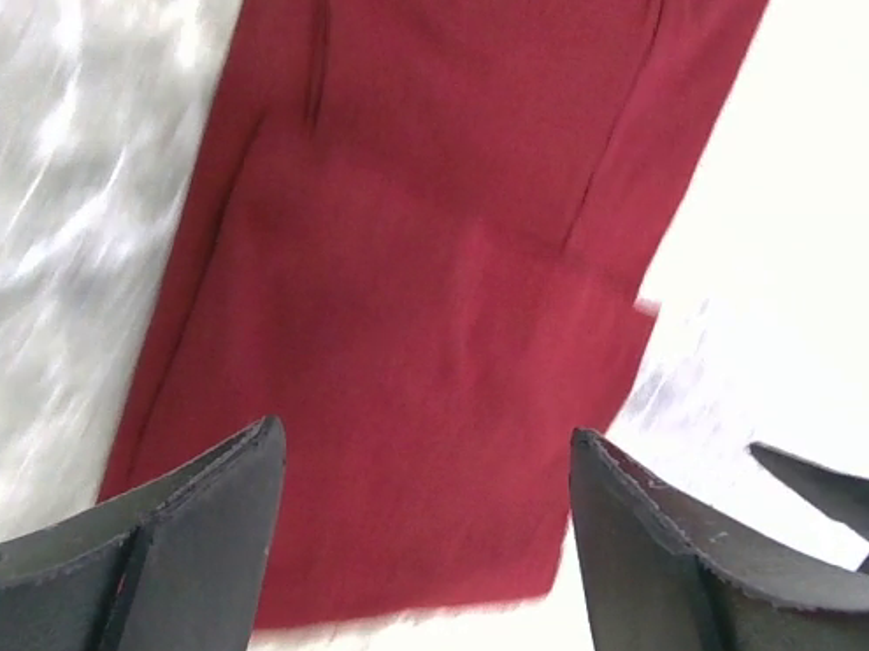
Ignoring sideways offset, the red cloth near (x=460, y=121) is ahead of the fingertips along the approach axis by 16.6 centimeters.
Seen from the wrist camera, the red cloth is offset from the fingertips by 0.7 centimeters to the right.
